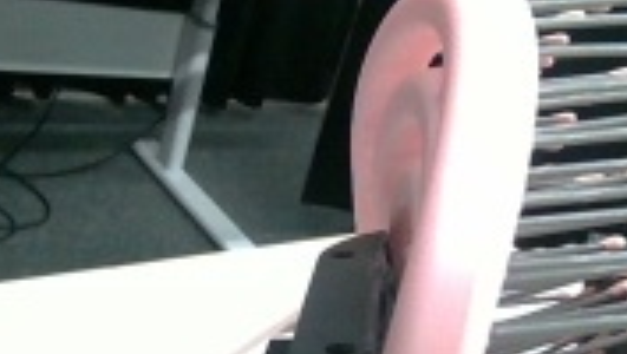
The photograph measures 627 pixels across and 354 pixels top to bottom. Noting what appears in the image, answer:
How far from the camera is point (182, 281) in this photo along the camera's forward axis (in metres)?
0.430

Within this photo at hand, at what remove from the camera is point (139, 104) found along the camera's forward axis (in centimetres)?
216.1

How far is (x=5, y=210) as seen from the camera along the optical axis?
1579mm

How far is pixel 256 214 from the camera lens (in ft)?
6.044

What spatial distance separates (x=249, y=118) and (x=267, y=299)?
1.906 metres

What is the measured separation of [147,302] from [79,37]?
134.3 centimetres

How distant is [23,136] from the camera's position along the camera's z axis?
1853 millimetres

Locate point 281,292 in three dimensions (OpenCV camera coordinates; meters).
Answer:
(-0.017, 0.066, 0.443)

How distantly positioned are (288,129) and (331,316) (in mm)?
2244

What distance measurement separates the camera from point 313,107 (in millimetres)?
2510

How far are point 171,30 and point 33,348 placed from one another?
1465 mm

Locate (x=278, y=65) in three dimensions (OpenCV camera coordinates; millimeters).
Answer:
(-93, -319, 2310)

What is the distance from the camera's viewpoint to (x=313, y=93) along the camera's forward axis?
2.451 metres

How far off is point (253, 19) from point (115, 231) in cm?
82.5

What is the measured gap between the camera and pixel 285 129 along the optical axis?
2.320m

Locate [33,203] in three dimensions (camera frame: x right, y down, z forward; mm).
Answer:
(-550, 58, 1629)

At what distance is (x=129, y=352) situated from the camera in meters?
0.368

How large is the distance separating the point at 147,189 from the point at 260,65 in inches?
24.95
